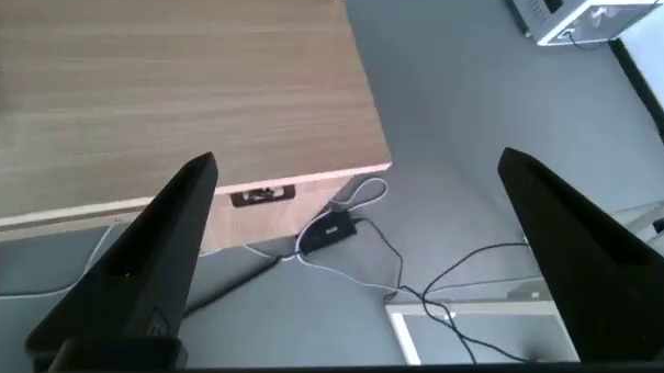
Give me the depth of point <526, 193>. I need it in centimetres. 10.7 cm
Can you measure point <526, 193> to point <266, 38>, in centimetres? 50.6 cm
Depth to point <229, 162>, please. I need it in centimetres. 45.8 cm
